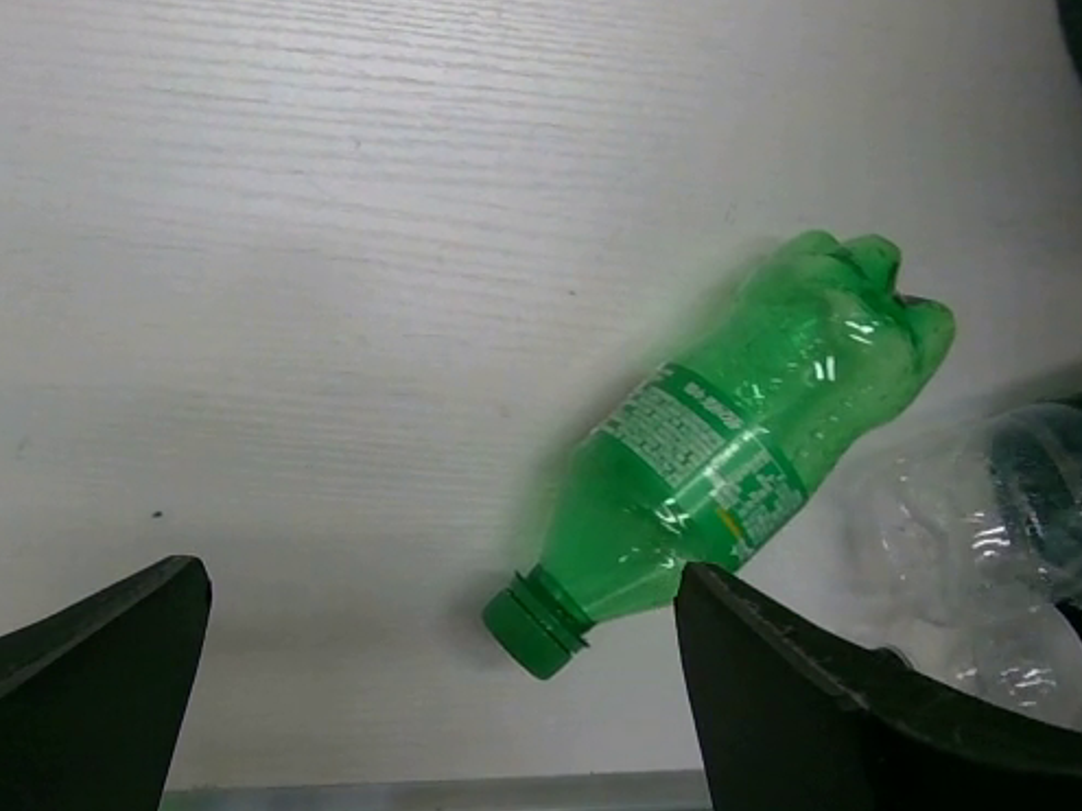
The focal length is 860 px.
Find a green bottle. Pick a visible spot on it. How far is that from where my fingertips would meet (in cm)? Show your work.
Where the fingertips would meet: at (437, 579), depth ≈ 14.9 cm
Green bottle: at (715, 451), depth ≈ 23.2 cm
Ahead = object depth - fingertip depth = 23.2 - 14.9 = 8.3 cm
Right of the fingertips ≈ 7.2 cm
Down from the fingertips ≈ -2.5 cm
Distance = √(ahead² + right² + down²) = √(8.3² + 7.2² + (-2.5)²) = 11.3 cm
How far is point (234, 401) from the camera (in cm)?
25.9
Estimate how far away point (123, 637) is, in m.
0.12
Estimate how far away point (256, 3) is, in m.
0.24
